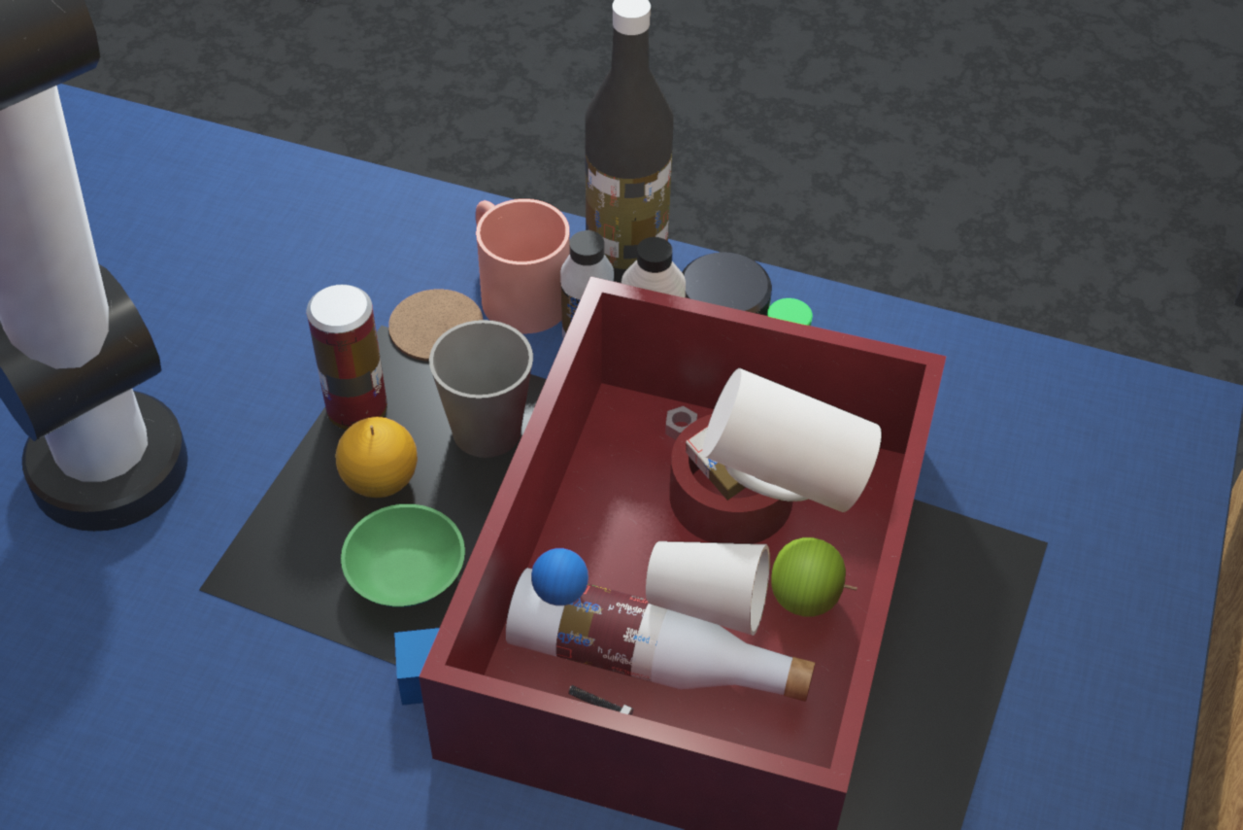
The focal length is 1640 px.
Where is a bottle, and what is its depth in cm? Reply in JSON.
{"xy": [628, 145], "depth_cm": 138.0}
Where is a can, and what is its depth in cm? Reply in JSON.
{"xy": [347, 355], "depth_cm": 134.0}
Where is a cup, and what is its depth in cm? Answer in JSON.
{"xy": [483, 371], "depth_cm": 141.1}
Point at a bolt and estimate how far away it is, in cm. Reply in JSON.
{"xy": [598, 701], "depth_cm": 124.3}
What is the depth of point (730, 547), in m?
1.21
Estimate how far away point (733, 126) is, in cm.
294.7
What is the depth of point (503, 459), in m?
1.40
